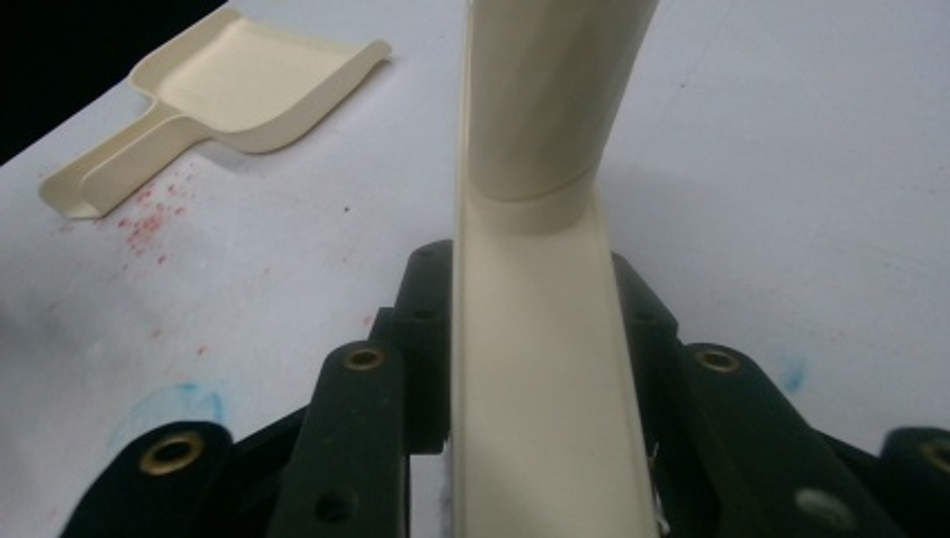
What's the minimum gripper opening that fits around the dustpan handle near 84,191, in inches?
Approximately 1.2in.

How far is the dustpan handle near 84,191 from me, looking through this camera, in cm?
Close to 25.8cm.

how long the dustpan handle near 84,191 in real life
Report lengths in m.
Somewhere around 0.088m.

